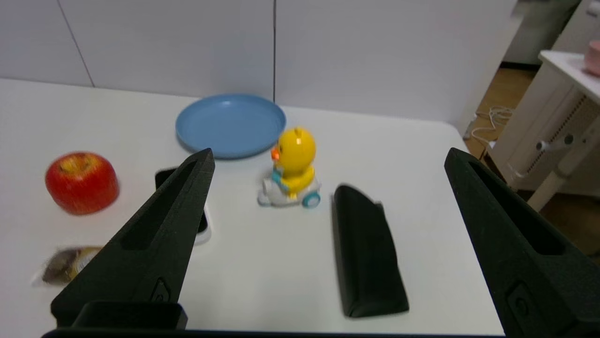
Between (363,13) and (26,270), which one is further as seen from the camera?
(363,13)

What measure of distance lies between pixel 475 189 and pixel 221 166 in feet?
1.483

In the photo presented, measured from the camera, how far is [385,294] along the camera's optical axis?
1.042 feet

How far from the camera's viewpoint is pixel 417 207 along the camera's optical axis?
0.465 meters

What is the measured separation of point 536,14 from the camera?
8.414ft

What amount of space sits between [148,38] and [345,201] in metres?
0.493

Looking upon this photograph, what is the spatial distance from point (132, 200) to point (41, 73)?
0.468 metres

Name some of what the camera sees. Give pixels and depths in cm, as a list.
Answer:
- duck [292, 164]: 38.4 cm
- blue plate [230, 124]: 58.9 cm

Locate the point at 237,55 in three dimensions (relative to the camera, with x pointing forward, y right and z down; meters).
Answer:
(0.590, -0.126, -0.225)

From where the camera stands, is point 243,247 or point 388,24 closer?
point 243,247

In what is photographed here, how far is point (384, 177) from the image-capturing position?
1.675ft

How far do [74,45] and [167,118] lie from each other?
242 millimetres

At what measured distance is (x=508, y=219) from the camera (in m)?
0.080

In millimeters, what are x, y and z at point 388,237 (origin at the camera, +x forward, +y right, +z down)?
(375, 107, 82)

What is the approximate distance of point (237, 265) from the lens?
0.373 m

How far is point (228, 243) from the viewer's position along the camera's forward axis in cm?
39.5

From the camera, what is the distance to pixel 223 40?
1.879ft

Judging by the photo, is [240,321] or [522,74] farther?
[522,74]
